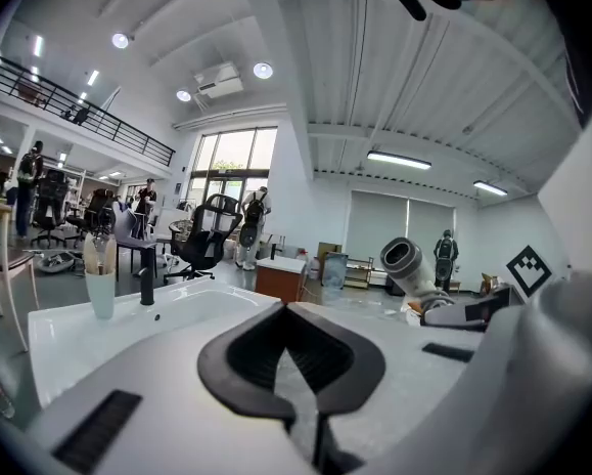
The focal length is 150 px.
<question>Find which of the point at x=319, y=121 and the point at x=390, y=293 lies farther from the camera.</question>
<answer>That would be the point at x=390, y=293.</answer>
<question>Between the point at x=371, y=255 and the point at x=316, y=108, what's closest to the camera?</question>
<answer>It's the point at x=316, y=108.</answer>
<question>I need to know: is the point at x=379, y=178 over 3 metres from the camera? (Y/N)</question>
<answer>Y</answer>
<question>The point at x=210, y=109 further away than the point at x=243, y=281? (Y/N)</question>
<answer>Y</answer>
<question>If you stretched a string from the point at x=390, y=293 straight to the point at x=243, y=281, how long would it be?</question>
<answer>Roughly 3.37 metres in a straight line.</answer>
